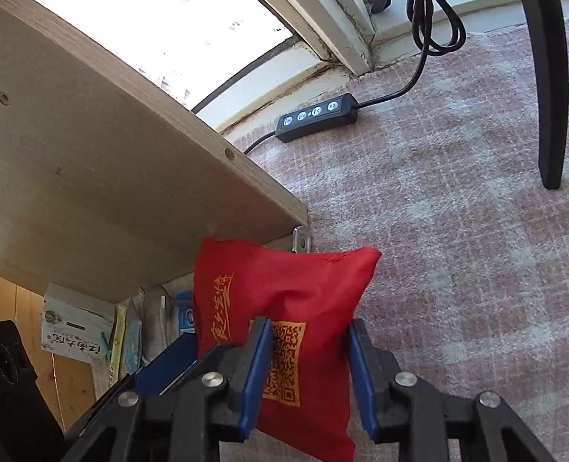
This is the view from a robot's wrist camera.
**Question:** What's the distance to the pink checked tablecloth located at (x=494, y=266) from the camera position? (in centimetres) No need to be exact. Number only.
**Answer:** 11

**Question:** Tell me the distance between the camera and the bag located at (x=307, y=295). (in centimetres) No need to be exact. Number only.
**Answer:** 12

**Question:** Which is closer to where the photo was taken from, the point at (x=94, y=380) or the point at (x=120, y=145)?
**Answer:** point at (x=120, y=145)

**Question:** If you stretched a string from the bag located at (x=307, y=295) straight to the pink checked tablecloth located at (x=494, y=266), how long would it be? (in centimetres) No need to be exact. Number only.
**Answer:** 10

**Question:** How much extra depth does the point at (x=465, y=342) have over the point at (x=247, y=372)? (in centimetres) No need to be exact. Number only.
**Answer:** 4

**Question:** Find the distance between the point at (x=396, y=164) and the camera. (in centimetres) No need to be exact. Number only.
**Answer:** 16

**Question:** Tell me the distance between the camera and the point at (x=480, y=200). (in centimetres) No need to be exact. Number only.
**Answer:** 13

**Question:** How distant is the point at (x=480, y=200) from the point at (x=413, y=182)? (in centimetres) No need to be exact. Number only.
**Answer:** 4

